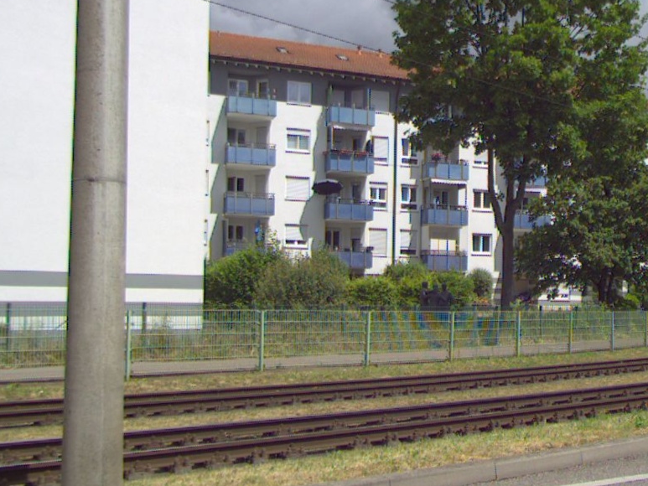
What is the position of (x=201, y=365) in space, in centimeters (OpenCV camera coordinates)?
(-213, 210, 1488)

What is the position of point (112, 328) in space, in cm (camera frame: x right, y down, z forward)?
(-137, 55, 560)

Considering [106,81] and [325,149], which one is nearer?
[106,81]

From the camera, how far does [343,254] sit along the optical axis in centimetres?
4835

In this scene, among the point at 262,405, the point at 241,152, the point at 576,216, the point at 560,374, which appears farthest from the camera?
the point at 241,152

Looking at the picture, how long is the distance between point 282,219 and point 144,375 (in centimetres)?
3535

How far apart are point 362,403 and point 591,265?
2429cm

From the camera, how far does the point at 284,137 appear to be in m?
49.2

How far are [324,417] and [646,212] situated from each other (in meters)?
24.6

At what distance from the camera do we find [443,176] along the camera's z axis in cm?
5273

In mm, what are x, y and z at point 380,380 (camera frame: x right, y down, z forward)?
(904, 2069, 12857)

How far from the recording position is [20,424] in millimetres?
9393

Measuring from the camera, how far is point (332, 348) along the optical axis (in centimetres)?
1834

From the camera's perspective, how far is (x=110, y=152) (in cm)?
565

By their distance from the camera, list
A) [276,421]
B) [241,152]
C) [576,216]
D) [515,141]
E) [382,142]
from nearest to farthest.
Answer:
[276,421] → [515,141] → [576,216] → [241,152] → [382,142]

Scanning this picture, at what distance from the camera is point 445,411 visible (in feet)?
29.4

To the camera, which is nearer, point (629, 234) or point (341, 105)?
point (629, 234)

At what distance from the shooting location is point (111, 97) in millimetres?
5629

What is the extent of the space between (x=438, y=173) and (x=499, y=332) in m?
26.9

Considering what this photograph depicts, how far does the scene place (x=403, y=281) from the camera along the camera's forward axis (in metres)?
36.5

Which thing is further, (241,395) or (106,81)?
(241,395)

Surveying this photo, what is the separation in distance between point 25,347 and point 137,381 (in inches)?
133

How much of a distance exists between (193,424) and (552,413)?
416 cm
